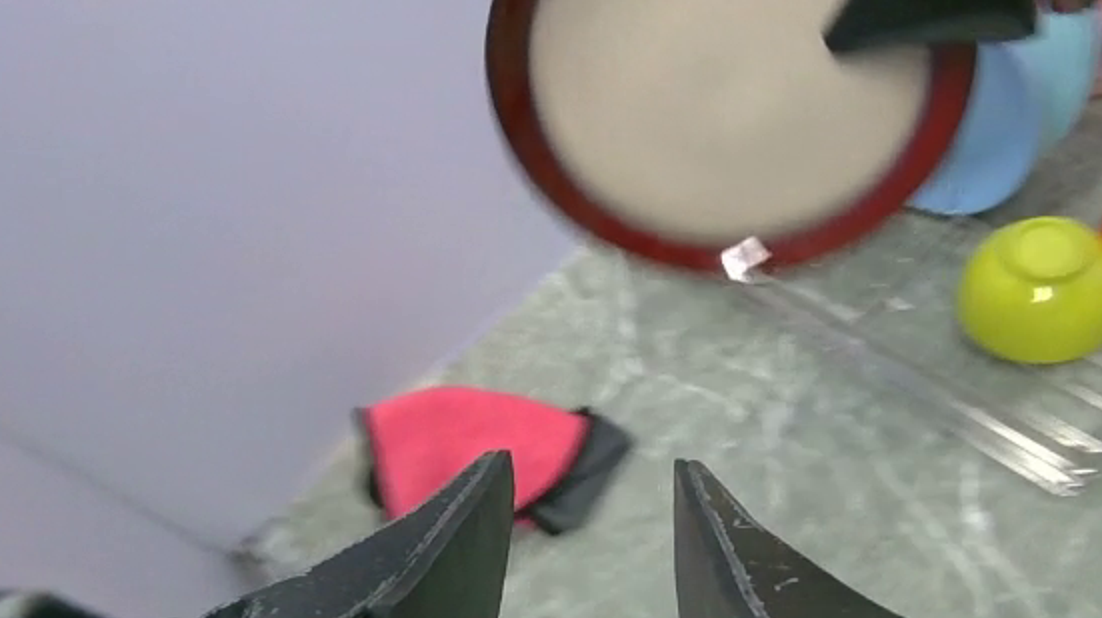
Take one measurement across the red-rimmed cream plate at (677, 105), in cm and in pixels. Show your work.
Actual span ≈ 19.4 cm
Edges: (491, 84), (969, 84)
Span in the image = 969 − 491 = 478 px
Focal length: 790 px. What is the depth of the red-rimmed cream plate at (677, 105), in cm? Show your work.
Distance from the camera = focal length × actual span ÷ span in the image = 790 × 19.4 ÷ 478 = 32.1 cm
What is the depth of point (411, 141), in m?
0.62
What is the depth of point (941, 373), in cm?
58.9
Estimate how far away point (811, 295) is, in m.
0.67
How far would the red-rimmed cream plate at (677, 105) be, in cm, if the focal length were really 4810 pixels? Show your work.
Distance from the camera = focal length × actual span ÷ span in the image = 4810 × 19.4 ÷ 478 = 195.2 cm
